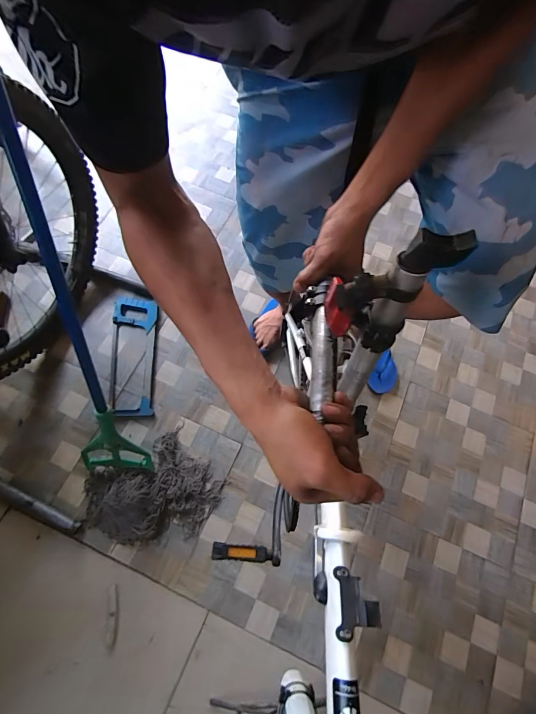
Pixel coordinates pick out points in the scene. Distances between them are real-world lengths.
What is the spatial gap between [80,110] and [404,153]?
12.12 inches

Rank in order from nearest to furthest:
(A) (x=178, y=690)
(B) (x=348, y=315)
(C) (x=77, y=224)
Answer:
1. (B) (x=348, y=315)
2. (A) (x=178, y=690)
3. (C) (x=77, y=224)

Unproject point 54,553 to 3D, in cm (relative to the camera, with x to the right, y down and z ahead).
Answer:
(-55.0, 50.9, 91.1)

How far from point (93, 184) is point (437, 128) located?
94.3cm

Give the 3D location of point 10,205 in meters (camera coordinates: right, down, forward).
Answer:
(-0.593, -0.350, 0.813)

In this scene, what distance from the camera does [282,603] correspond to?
88.6cm

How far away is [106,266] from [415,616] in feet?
4.464

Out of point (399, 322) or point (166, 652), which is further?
point (166, 652)

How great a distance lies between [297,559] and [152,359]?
0.698 meters

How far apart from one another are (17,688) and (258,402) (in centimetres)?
99.0

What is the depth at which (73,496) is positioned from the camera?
0.948m

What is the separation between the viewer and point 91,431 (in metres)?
1.037

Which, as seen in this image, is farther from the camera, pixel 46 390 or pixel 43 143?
pixel 46 390

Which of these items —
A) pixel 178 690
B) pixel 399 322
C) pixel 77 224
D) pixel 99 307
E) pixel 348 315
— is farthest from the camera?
pixel 99 307

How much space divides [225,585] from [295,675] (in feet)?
0.918

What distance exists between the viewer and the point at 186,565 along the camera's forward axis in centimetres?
91.3

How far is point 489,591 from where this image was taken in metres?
0.911

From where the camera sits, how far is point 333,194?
0.547 meters

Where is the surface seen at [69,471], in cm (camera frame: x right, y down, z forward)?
(-55.2, 31.7, 97.9)

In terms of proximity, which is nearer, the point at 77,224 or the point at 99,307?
the point at 77,224

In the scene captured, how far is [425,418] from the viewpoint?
1.064m

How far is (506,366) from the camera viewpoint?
1139mm

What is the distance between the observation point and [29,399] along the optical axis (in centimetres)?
103.5
